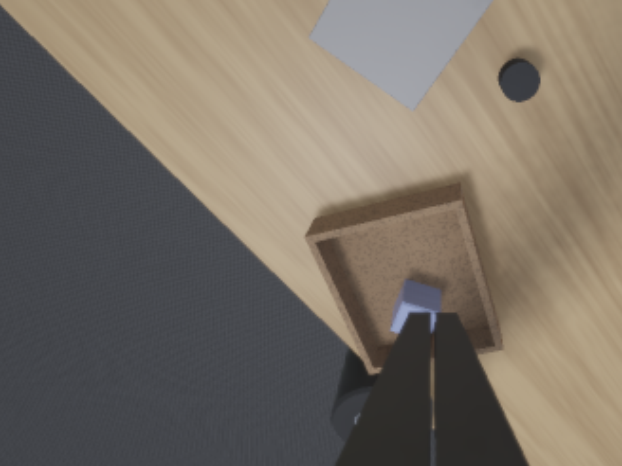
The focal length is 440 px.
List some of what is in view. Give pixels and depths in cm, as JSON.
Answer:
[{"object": "tray", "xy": [401, 256], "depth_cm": 31.9}, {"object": "cap", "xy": [518, 80], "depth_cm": 22.2}]

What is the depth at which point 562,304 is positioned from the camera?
0.306 meters

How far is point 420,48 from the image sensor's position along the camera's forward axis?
0.191 meters

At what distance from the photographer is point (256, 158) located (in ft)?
1.024

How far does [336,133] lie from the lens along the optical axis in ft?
0.941

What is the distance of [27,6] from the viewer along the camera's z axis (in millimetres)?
301

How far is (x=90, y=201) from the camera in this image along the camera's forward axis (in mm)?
1441

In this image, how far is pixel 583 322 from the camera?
0.310m

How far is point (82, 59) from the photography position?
0.310m
